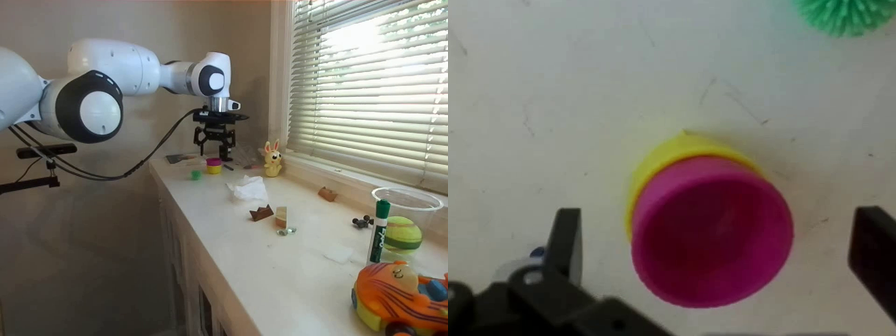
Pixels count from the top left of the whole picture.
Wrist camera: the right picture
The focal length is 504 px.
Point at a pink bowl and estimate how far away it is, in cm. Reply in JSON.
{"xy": [715, 234], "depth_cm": 21.1}
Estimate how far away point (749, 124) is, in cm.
22.0
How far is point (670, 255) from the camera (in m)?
0.203
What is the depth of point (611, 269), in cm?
24.8
